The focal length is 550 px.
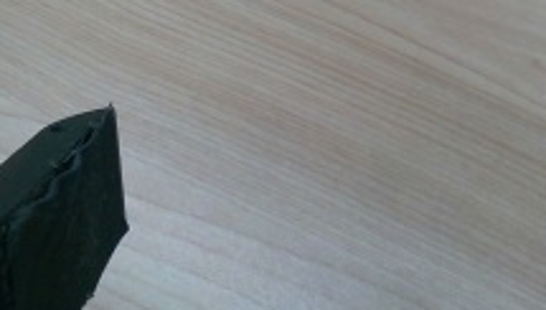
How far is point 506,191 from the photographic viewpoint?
0.174 metres

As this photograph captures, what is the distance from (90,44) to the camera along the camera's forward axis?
0.198m

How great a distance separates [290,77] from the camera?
192 mm

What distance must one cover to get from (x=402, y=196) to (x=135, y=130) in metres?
0.089

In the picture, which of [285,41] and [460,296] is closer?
[460,296]

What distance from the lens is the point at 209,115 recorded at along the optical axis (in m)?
0.186

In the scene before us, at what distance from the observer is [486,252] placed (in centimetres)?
16.7

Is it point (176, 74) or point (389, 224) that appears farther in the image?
point (176, 74)

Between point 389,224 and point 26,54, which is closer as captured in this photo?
point 389,224

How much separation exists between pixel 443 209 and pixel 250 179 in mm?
61

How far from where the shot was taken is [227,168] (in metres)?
0.178

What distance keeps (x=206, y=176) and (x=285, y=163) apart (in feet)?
0.083

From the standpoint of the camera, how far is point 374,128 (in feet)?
0.602

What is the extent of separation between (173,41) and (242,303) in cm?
9.5

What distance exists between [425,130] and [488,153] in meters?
0.022

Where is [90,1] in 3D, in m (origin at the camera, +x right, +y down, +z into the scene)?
(-0.069, -0.058, 0.206)

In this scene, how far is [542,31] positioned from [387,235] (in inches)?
3.99

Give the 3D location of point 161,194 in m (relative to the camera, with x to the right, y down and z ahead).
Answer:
(-0.034, 0.012, 0.175)

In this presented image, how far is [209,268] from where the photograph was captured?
16.5 cm

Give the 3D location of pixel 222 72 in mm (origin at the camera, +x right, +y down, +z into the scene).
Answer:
(-18, -29, 193)

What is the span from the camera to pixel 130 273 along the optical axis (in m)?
0.165
